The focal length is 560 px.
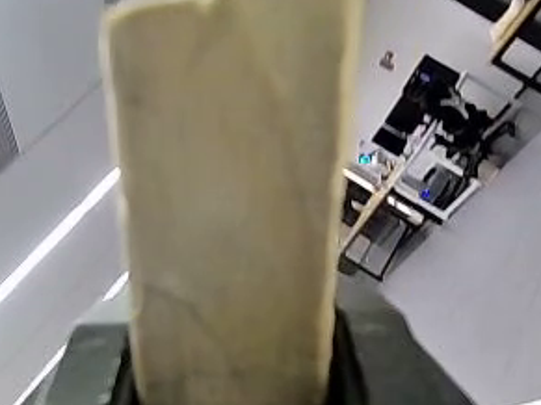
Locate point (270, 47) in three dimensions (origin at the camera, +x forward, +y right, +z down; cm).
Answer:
(6.1, 0.0, -1.7)

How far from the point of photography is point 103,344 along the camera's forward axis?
2.85 inches

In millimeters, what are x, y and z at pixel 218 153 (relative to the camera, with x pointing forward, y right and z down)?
(63, -6, -5)

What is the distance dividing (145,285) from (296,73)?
0.097 feet

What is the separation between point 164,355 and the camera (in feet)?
0.22

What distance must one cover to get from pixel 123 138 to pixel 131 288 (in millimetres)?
18

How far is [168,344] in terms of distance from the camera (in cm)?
6.7

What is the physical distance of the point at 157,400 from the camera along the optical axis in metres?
0.07

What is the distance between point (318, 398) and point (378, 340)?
0.034ft

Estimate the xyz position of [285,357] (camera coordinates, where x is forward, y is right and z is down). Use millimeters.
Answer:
(68, 2, 19)

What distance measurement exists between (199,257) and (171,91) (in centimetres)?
1.9

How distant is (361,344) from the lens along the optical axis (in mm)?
70

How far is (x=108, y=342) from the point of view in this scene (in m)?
0.07

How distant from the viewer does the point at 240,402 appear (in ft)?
0.23

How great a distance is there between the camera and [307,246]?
2.60 inches

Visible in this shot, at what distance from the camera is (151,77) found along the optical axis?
0.203ft
